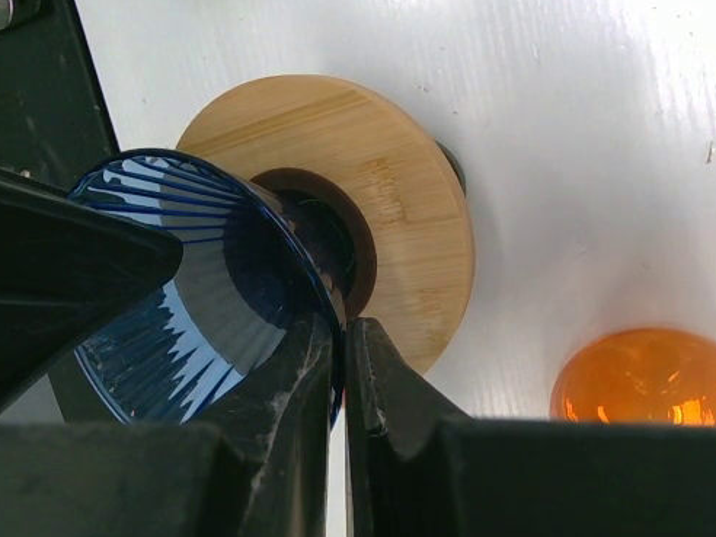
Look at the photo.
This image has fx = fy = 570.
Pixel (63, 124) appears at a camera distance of 35.2 centimetres.
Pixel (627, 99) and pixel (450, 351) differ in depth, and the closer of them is pixel (627, 99).
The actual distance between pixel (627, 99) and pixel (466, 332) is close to 12.9 centimetres.
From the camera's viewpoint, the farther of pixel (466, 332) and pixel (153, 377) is pixel (466, 332).
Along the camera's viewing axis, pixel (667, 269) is 24.1 centimetres out.
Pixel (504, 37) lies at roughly 23.7 centimetres from the camera.
